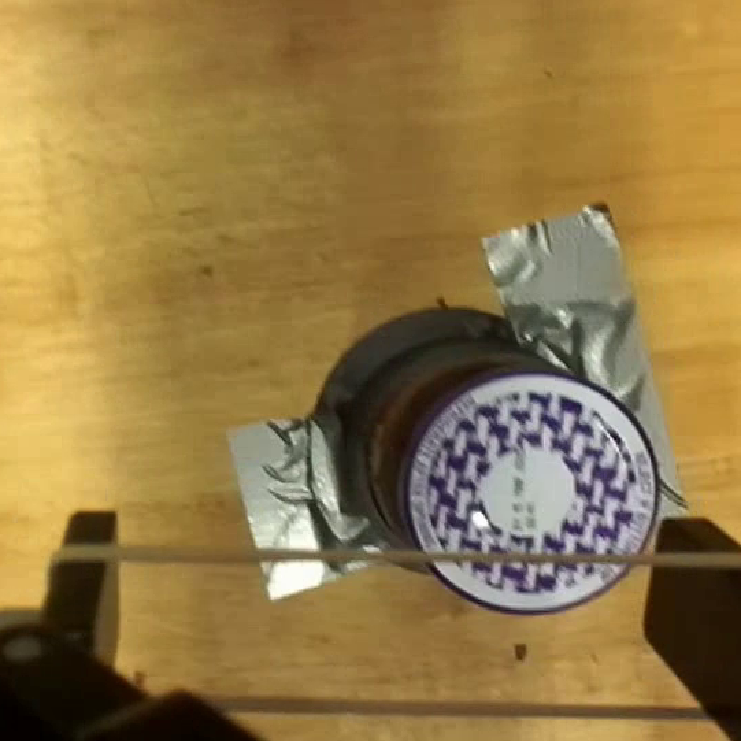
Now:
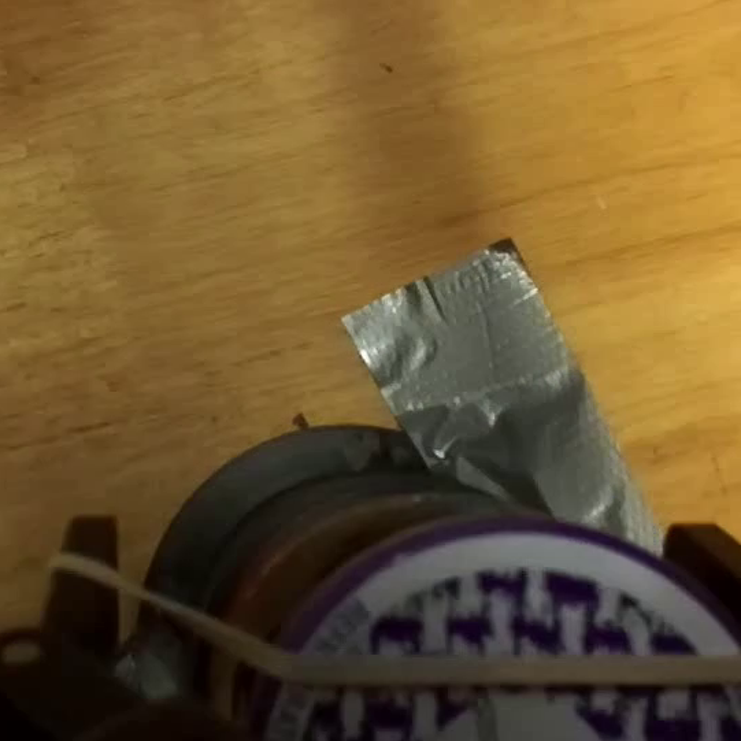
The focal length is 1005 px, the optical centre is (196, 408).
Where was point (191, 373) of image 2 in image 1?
[376, 259]
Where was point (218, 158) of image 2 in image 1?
[420, 119]
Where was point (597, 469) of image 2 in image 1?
[631, 364]
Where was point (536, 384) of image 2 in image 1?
[602, 302]
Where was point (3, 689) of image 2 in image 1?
on the gripper
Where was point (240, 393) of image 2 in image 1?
[405, 278]
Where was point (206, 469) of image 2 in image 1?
[374, 322]
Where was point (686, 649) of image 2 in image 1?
moved
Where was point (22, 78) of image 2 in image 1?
[300, 47]
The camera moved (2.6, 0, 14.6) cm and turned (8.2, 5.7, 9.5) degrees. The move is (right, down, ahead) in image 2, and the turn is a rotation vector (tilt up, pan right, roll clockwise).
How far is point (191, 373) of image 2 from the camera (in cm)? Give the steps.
In image 1: (376, 259)
Lens distortion: small
Corrected for the turn = (376, 259) rotated by (-8.2, -5.7, -9.5) degrees = (258, 386)
Shift in x = 258 - 191 = 67 px
Pixels from centre = 258 - 196 = 62 px
Depth = (focal length · move right - pixels from centre · move ahead) / shift = (1005 · 2.6 - 62 · 14.6) / 67 = (2613 - 905.2) / 67 = 1707.8 / 67 = 25.5 cm
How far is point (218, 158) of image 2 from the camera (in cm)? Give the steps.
In image 1: (420, 119)
Lens distortion: small
Corrected for the turn = (420, 119) rotated by (-8.2, -5.7, -9.5) degrees = (275, 249)
Shift in y = 249 - 158 = 91 px
Pixels from centre = 249 - 408 = -159 px
Depth = (focal length · move down - pixels from centre · move ahead) / shift = (1005 · 0 - (-159) · 14.6) / 91 = (0 - (-2321.4)) / 91 = 2321.4 / 91 = 25.5 cm
